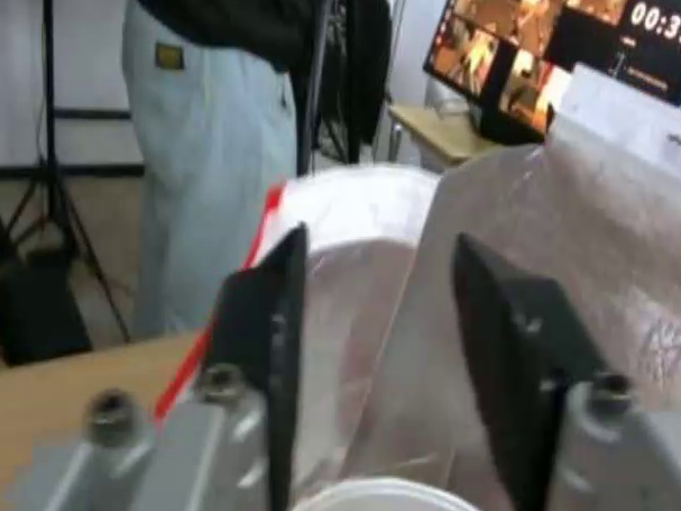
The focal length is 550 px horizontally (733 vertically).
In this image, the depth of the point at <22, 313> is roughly 68.1 inches.
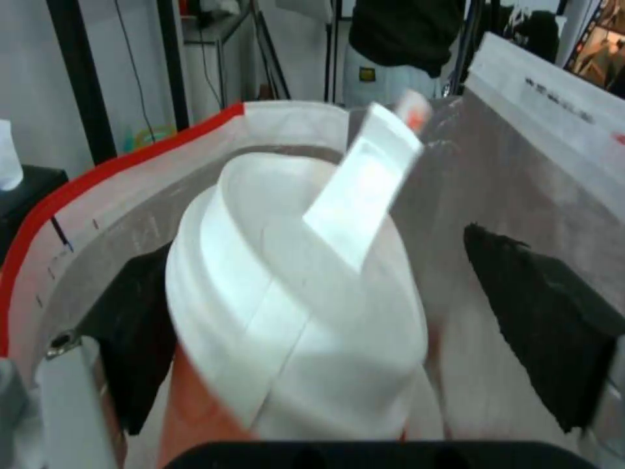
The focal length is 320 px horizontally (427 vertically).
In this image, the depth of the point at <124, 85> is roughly 37.3 inches.
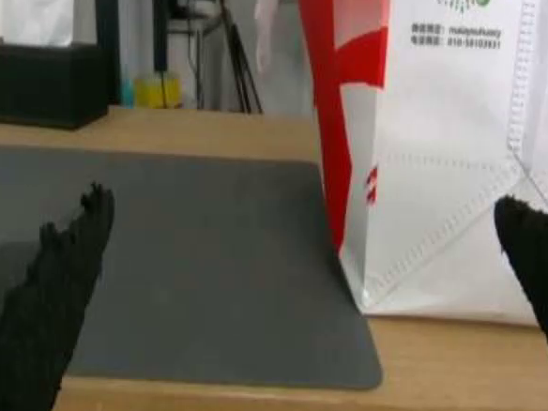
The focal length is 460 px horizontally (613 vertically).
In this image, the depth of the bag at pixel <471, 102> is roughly 12.5 inches.
